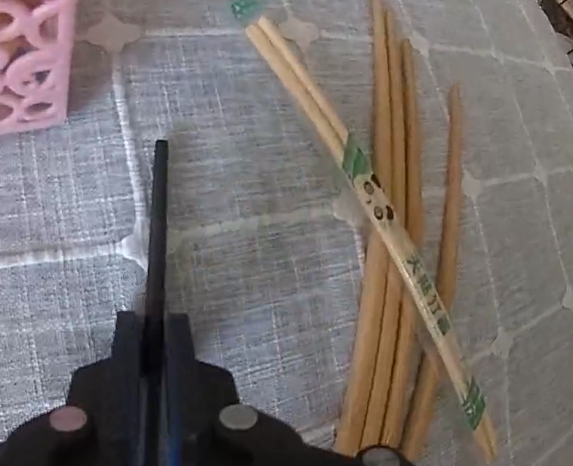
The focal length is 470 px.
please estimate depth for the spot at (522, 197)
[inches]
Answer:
8.5
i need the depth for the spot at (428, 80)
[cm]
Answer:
19.9
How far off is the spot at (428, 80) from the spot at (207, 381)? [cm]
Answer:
16.7
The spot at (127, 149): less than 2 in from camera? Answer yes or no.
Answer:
No.
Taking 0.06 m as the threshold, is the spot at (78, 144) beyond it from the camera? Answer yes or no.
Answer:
Yes.
